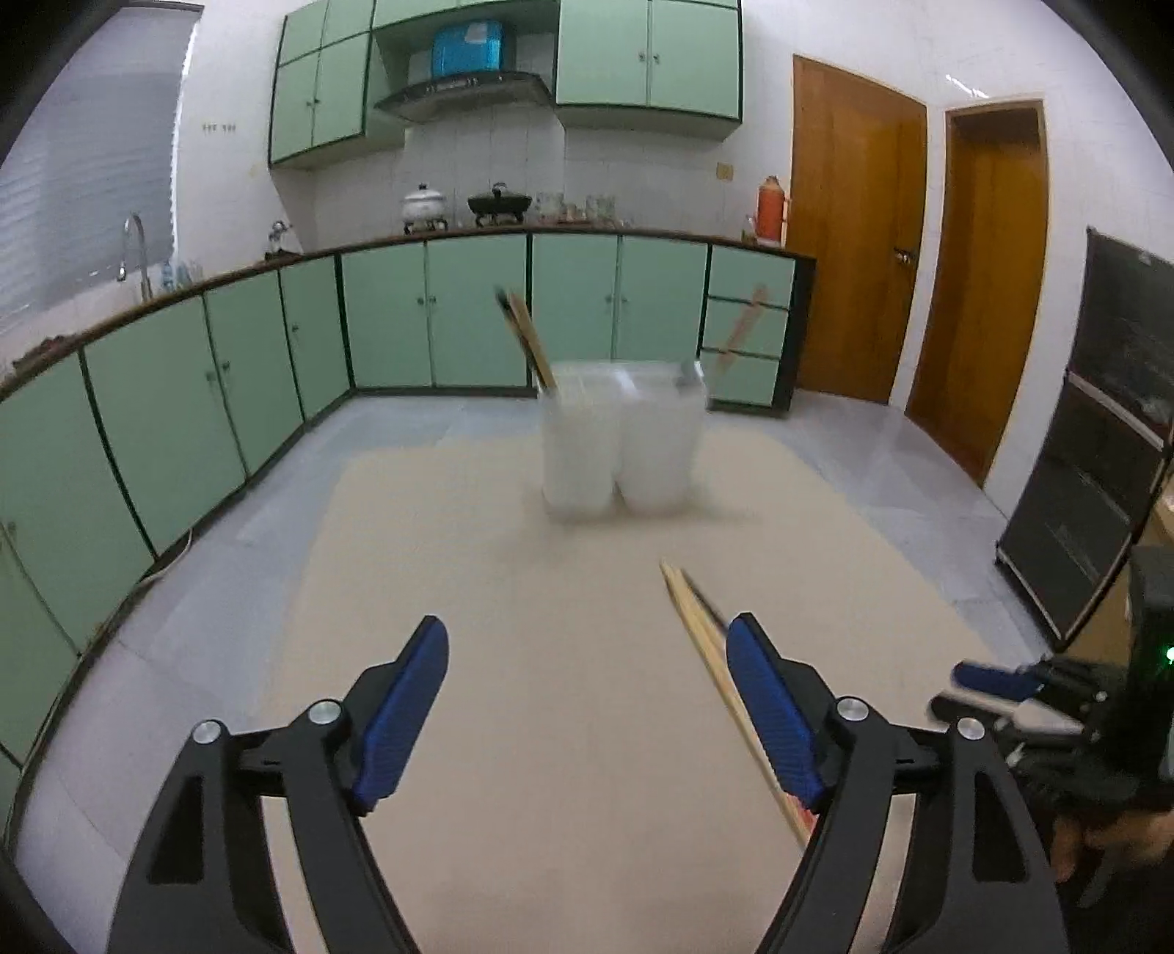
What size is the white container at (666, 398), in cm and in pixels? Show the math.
Real size ≈ 14.7 cm
Edge pixels: (660, 362), (664, 512)
Apparent size = √((664 - 660)² + (512 - 362)²) = 150 px
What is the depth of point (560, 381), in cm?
40.5
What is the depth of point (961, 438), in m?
1.82
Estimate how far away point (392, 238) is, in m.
1.62
